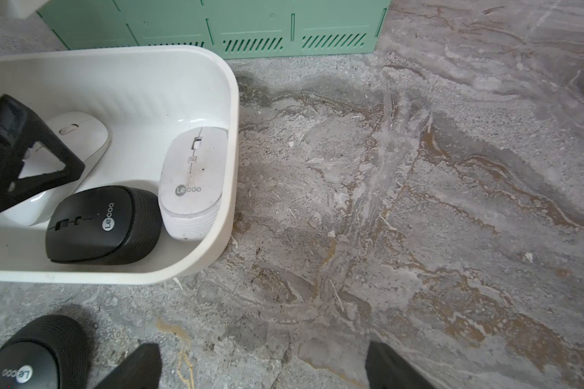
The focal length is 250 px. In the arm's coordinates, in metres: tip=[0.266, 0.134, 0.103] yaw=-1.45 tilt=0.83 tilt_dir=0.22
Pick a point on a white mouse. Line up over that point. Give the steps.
White mouse: at (194, 160)
Where the gripper would land: (280, 336)
Gap right in the picture ~ -0.065 m
Gap up in the picture ~ 0.123 m
Picture right, in the arm's axes = (cos(yaw), sin(yaw)) = (cos(-1.45), sin(-1.45)) = (0.121, -0.993)
Picture up, in the arm's axes = (-sin(yaw), cos(yaw)) = (0.993, 0.121)
Move = gap right * picture right + gap up * picture up = -0.065 * (0.121, -0.993) + 0.123 * (0.993, 0.121) = (0.114, 0.079) m
Goal = tip + move = (0.266, 0.134) + (0.114, 0.079) = (0.380, 0.213) m
Distance to move = sqrt(0.114**2 + 0.079**2) = 0.139 m
Lined up already (within 0.02 m)? 0.139 >= 0.02, so no
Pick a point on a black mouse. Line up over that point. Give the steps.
Black mouse: at (37, 377)
Where the gripper would land: (280, 336)
Gap right in the picture ~ -0.158 m
Gap up in the picture ~ -0.024 m
Picture right, in the arm's axes = (cos(yaw), sin(yaw)) = (cos(-1.45), sin(-1.45)) = (0.121, -0.993)
Picture up, in the arm's axes = (-sin(yaw), cos(yaw)) = (0.993, 0.121)
Move = gap right * picture right + gap up * picture up = -0.158 * (0.121, -0.993) + (-0.024) * (0.993, 0.121) = (-0.043, 0.154) m
Goal = tip + move = (0.266, 0.134) + (-0.043, 0.154) = (0.223, 0.288) m
Distance to move = sqrt((-0.043)**2 + 0.154**2) = 0.160 m
Lined up already (within 0.02 m)? 0.160 >= 0.02, so no
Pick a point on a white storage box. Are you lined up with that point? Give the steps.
White storage box: at (155, 91)
Where the gripper would land: (280, 336)
Gap right in the picture ~ -0.108 m
Gap up in the picture ~ 0.189 m
Picture right, in the arm's axes = (cos(yaw), sin(yaw)) = (cos(-1.45), sin(-1.45)) = (0.121, -0.993)
Picture up, in the arm's axes = (-sin(yaw), cos(yaw)) = (0.993, 0.121)
Move = gap right * picture right + gap up * picture up = -0.108 * (0.121, -0.993) + 0.189 * (0.993, 0.121) = (0.175, 0.130) m
Goal = tip + move = (0.266, 0.134) + (0.175, 0.130) = (0.441, 0.264) m
Distance to move = sqrt(0.175**2 + 0.130**2) = 0.218 m
Lined up (within 0.02 m)? 0.218 >= 0.02, so no
